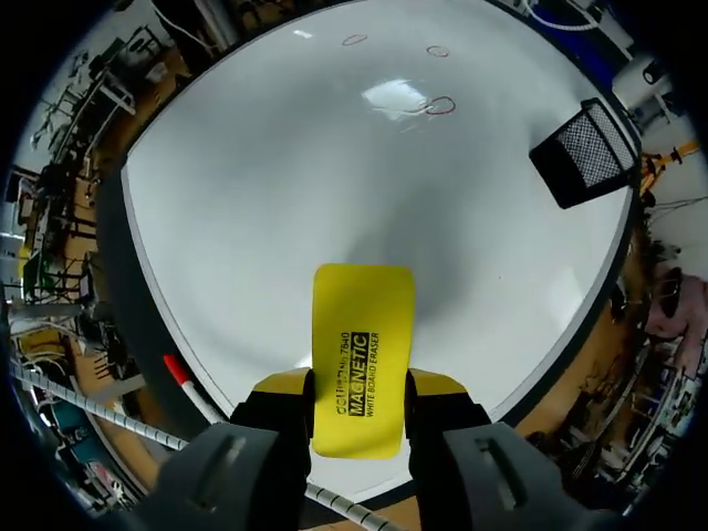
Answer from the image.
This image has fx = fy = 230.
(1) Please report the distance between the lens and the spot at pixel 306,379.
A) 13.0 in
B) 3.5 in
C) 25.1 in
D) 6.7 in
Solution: B
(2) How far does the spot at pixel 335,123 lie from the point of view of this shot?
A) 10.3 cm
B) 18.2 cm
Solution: B
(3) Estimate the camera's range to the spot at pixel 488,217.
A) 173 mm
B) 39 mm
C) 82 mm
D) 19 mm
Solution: A
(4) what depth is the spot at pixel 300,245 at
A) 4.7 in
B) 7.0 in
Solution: B
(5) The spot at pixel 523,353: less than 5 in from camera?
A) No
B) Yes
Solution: A
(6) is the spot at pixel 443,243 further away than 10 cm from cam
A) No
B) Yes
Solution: B
